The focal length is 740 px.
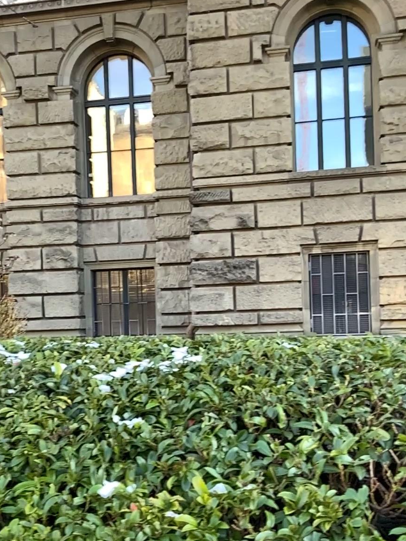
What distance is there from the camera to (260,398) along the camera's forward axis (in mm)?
2562

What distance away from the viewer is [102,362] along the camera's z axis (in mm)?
3003

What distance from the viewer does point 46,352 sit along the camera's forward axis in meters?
3.20

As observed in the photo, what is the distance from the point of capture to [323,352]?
309 centimetres

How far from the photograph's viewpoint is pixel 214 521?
2030 mm

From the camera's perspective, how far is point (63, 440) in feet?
7.98

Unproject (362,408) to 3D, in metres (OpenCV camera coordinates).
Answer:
(0.53, 0.46, 2.47)

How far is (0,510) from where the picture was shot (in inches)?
82.9

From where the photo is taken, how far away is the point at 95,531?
2.02 m

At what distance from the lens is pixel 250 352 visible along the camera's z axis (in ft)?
10.4

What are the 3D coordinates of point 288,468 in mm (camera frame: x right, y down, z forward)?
(256, 592, 2214)
